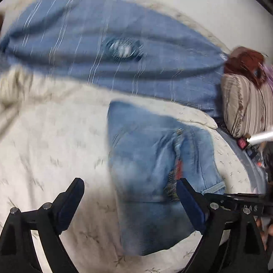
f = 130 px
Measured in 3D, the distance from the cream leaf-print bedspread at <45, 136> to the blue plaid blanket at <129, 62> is 0.366 m.
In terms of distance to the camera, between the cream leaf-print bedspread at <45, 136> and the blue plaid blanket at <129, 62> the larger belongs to the blue plaid blanket.
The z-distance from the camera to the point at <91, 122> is 0.252 m.
